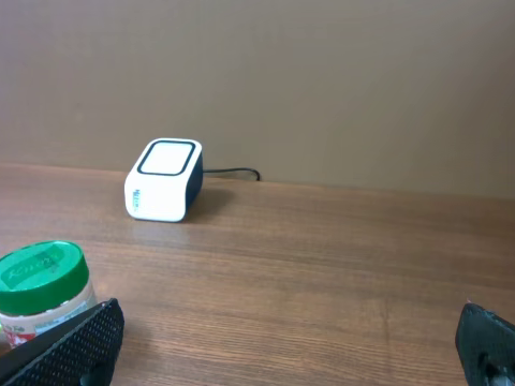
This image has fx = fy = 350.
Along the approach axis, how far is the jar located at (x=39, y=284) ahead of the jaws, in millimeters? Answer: 127 mm
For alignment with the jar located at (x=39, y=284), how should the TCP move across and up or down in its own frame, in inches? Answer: Left by 7.2 in / down by 3.7 in
